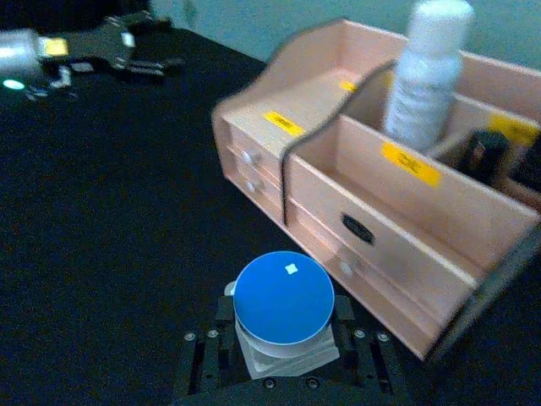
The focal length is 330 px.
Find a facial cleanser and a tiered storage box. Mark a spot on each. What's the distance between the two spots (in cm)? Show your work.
Facial cleanser: pixel (427, 76), depth ≈ 22.2 cm
Tiered storage box: pixel (397, 212), depth ≈ 28.2 cm
Gap across the image ≈ 9.3 cm
Depth gap = 28.2 - 22.2 = 6.0 cm
Distance = √(gap across the image² + depth gap²) = √(9.3² + 6.0²) = 11.1 cm
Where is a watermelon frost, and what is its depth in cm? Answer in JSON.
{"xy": [282, 297], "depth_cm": 15.1}
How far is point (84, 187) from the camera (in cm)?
40.3
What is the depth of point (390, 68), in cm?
29.2
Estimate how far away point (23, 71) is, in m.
0.353
